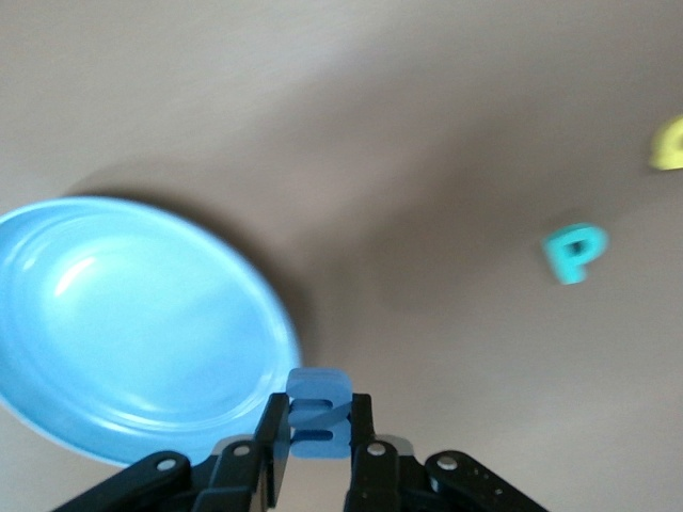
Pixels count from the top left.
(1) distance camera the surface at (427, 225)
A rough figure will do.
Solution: Close to 9in.
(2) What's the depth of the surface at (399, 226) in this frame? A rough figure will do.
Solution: The depth is 9in.
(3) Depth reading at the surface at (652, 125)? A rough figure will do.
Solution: Depth: 8in.
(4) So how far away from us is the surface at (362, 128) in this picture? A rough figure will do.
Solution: About 8in from the camera.
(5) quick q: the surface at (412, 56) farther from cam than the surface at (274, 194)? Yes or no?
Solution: No
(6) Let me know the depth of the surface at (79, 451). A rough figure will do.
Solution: 11in, roughly.
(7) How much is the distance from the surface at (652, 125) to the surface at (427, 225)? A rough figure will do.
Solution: Roughly 5in.
